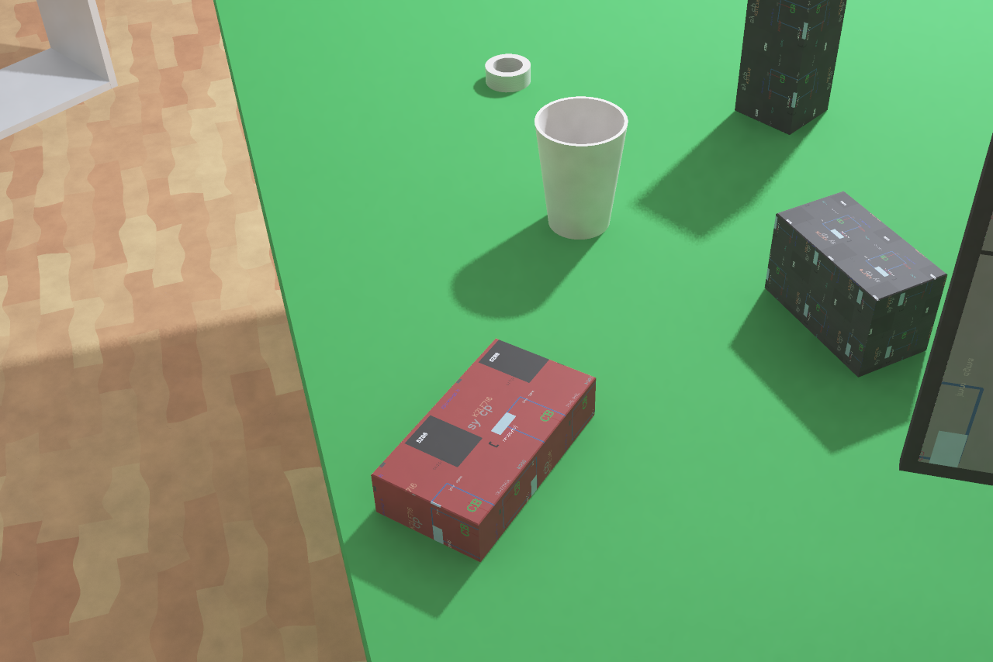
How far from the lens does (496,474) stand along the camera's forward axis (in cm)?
82.8

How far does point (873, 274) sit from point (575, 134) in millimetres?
305

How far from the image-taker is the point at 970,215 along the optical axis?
62.0cm

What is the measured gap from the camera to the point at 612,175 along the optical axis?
1.049m

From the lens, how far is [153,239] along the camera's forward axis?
7.146 feet

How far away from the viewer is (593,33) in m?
1.376

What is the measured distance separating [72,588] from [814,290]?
43.35 inches

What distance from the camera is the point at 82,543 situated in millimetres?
1661

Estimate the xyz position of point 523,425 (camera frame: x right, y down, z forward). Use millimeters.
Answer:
(19, 67, 862)

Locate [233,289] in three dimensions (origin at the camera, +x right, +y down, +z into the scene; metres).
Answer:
(-0.448, -0.071, 2.066)

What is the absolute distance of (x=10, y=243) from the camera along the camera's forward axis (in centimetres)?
218.3

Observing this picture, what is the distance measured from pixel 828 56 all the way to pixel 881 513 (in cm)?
52.6

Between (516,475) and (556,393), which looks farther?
(556,393)

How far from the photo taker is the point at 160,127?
2463 mm

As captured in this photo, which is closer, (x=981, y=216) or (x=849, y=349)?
(x=981, y=216)

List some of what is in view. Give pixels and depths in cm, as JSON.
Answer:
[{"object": "box", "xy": [853, 282], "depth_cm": 91.2}, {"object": "cup", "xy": [580, 167], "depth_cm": 102.6}]

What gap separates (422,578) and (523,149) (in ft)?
1.725

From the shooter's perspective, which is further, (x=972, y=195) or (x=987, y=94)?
(x=987, y=94)
